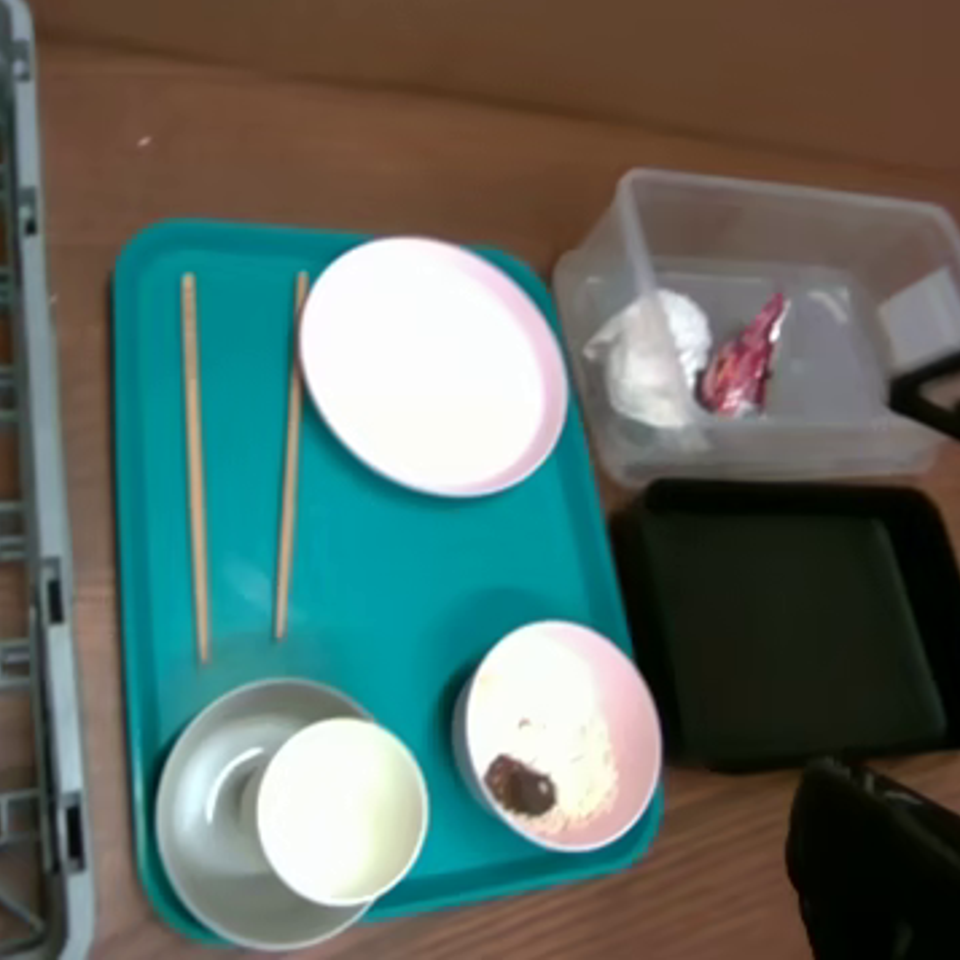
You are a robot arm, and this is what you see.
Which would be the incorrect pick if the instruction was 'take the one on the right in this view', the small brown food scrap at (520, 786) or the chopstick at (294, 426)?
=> the chopstick
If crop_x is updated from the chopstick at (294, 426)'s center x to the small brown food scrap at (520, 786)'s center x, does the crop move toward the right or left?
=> right
